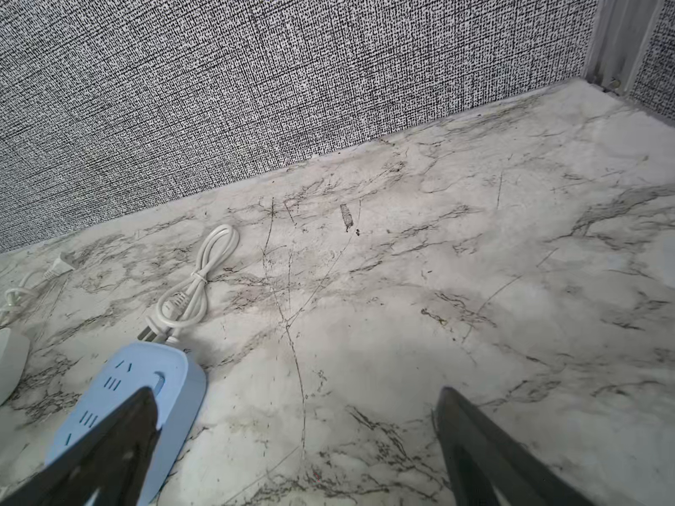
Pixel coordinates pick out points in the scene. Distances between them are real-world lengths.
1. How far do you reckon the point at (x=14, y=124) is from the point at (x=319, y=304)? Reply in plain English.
Measured in 3D, the distance from the point at (x=14, y=124) to the point at (x=319, y=304) is 24.2 in.
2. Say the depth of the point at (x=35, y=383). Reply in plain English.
The point at (x=35, y=383) lies at roughly 10.6 in from the camera.
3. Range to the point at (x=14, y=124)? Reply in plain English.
Measured from the camera, the point at (x=14, y=124) is 16.0 in away.
